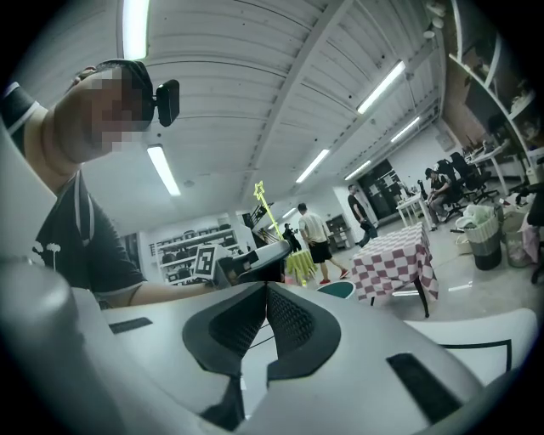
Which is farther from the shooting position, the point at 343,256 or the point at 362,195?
the point at 362,195

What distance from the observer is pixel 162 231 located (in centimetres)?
561.9

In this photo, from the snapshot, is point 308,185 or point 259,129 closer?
point 259,129

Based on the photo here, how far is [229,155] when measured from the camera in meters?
2.30

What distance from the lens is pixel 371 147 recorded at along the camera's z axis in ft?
11.61

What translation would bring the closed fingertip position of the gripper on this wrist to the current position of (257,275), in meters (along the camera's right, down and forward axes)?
(-0.016, 0.054, 0.116)

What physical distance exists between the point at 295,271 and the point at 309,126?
3.19 metres

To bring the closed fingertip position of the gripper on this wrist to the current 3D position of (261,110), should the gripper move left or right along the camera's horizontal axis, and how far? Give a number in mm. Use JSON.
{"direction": "left", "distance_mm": 128}

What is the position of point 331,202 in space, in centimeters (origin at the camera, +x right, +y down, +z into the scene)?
(232.0, -55.8, 453.5)

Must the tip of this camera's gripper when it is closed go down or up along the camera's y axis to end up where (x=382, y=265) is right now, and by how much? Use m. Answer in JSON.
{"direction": "down", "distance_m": 0.320}

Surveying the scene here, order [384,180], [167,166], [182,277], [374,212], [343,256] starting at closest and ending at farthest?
1. [167,166]
2. [182,277]
3. [343,256]
4. [384,180]
5. [374,212]

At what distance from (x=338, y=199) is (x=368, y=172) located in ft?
8.07

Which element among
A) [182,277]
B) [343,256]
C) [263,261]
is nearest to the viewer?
[263,261]

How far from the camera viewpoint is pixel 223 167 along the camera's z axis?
2.54 meters

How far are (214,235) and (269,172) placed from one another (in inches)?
86.86

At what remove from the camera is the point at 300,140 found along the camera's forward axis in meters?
2.53

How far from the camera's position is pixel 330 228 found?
482.4cm

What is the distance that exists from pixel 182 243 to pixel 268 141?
2939 mm

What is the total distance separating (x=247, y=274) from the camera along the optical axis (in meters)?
0.22

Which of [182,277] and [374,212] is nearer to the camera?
[182,277]

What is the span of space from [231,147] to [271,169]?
1205 millimetres

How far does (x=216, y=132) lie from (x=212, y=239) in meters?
2.49

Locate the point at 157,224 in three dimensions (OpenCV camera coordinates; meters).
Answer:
(-3.704, 0.240, 3.419)

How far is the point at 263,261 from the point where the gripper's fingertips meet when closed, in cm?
10.8

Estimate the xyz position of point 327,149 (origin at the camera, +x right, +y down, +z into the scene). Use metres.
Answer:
(1.231, -1.451, 2.433)

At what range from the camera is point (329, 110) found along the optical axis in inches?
74.78

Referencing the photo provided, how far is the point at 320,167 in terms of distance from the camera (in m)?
3.95
